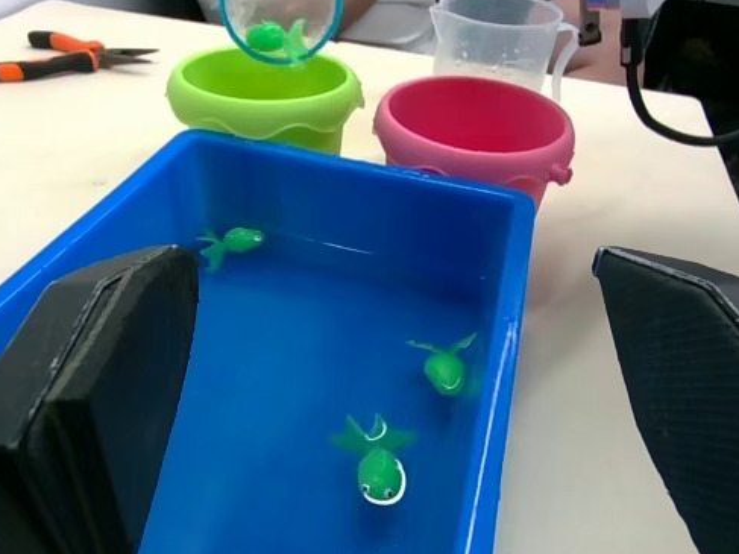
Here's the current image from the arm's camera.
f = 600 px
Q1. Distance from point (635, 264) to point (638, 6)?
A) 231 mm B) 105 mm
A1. A

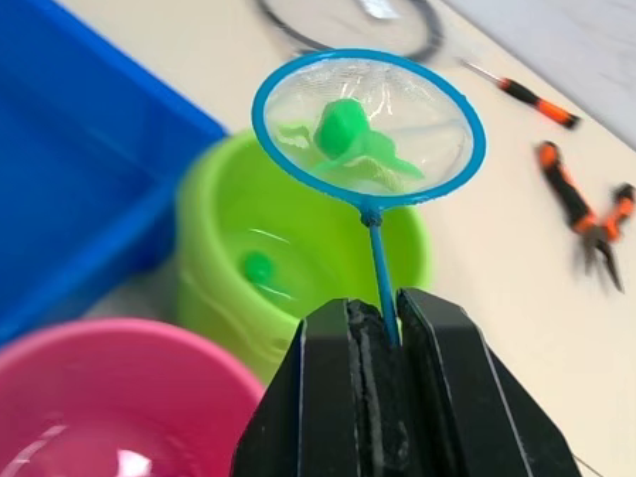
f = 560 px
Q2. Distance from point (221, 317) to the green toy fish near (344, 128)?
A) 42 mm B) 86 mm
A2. B

